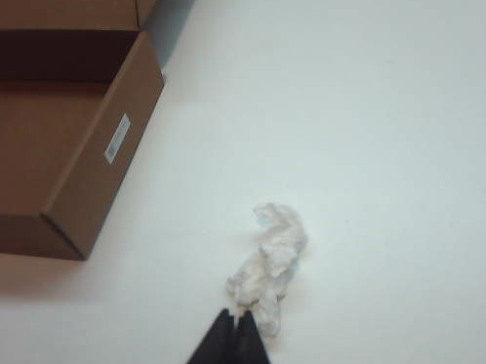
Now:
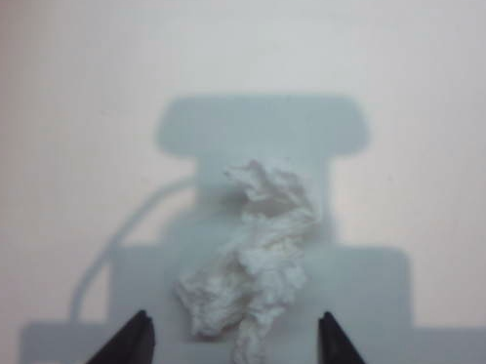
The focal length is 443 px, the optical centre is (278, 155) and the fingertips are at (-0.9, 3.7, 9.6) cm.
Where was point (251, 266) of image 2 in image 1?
[268, 249]
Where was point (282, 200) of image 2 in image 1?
[284, 224]
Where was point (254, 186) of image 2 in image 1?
[268, 216]
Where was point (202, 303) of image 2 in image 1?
[241, 282]
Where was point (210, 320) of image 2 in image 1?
[245, 291]
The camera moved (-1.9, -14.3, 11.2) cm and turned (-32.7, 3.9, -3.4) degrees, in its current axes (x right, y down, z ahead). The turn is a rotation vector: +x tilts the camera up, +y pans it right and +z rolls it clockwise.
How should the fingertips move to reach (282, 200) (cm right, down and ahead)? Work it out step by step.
Same point in image 1: (284, 224)
Lens distortion: small
With the camera's turn undone = (284, 224) rotated by (32.7, -3.9, 3.4) degrees = (256, -42)
Shift in y = -42 - 200 = -242 px
Pixels from centre = -42 - 155 = -197 px
Depth = (focal length * move down - pixels from centre * move ahead) / shift = (443 * (-14.3) - (-197) * 11.2) / (-242) = (-6334.9 - (-2206.4)) / (-242) = -4128.5 / (-242) = 17.1 cm
Right of the camera = (x - centre x) * depth / focal length = (282 - 278) * 17.1 / 443 = 0.2 cm
Down from the camera = (y - centre y) * depth / focal length = (200 - 155) * 17.1 / 443 = 1.7 cm
From the fingertips = (right, down, depth) - fingertips = (0.2, 1.7, 17.1) - (-0.9, 3.7, 9.6) = (1.1, -2.0, 7.5) cm
If I closed now, would that point be between the fingertips? no
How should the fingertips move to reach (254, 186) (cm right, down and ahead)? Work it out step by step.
Same point in image 1: (268, 216)
Lens distortion: small
With the camera's turn undone = (268, 216) rotated by (32.7, -3.9, 3.4) degrees = (239, -52)
Shift in y = -52 - 186 = -238 px
Pixels from centre = -52 - 155 = -207 px
Depth = (focal length * move down - pixels from centre * move ahead) / shift = (443 * (-14.3) - (-207) * 11.2) / (-238) = (-6334.9 - (-2318.4)) / (-238) = -4016.5 / (-238) = 16.9 cm
Right of the camera = (x - centre x) * depth / focal length = (254 - 278) * 16.9 / 443 = -0.9 cm
Down from the camera = (y - centre y) * depth / focal length = (186 - 155) * 16.9 / 443 = 1.2 cm
From the fingertips = (right, down, depth) - fingertips = (-0.9, 1.2, 16.9) - (-0.9, 3.7, 9.6) = (0.0, -2.5, 7.3) cm
If I closed now, would that point be between the fingertips? no
